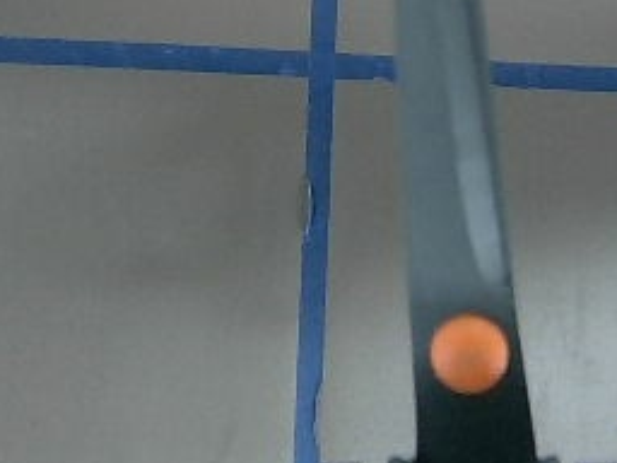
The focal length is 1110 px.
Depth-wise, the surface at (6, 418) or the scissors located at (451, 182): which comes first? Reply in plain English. Of the scissors located at (451, 182) and the surface at (6, 418), the one nearer the lens is the scissors located at (451, 182).
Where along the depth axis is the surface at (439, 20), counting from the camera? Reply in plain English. The surface at (439, 20) appears at a camera distance of 150 mm.
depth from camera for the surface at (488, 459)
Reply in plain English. Looking through the camera, the surface at (488, 459) is about 152 mm away.
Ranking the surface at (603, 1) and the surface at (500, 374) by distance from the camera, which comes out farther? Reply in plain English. Checking the surface at (603, 1) against the surface at (500, 374), the farther from the camera turns out to be the surface at (603, 1).
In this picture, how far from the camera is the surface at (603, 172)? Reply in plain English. The surface at (603, 172) lies at roughly 432 mm from the camera.
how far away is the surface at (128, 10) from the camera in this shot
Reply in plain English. The range from the camera to the surface at (128, 10) is 417 mm.
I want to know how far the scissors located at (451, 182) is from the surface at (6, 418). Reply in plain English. The distance separating the scissors located at (451, 182) and the surface at (6, 418) is roughly 320 mm.
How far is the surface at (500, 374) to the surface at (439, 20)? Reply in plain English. The actual distance between the surface at (500, 374) and the surface at (439, 20) is close to 49 mm.
